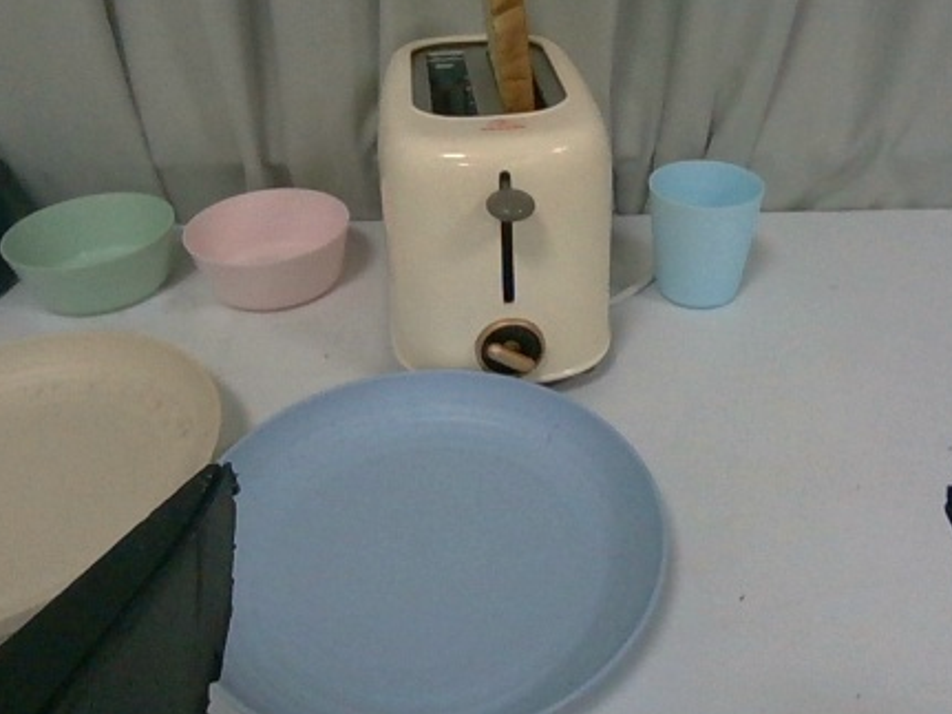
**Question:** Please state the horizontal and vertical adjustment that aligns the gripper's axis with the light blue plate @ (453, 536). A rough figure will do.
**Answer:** Go 2 centimeters left and 26 centimeters down.

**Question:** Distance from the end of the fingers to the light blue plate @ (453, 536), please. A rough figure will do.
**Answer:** Something like 34 centimeters.

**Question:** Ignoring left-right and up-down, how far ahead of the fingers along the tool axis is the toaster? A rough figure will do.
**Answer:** Around 33 centimeters forward.

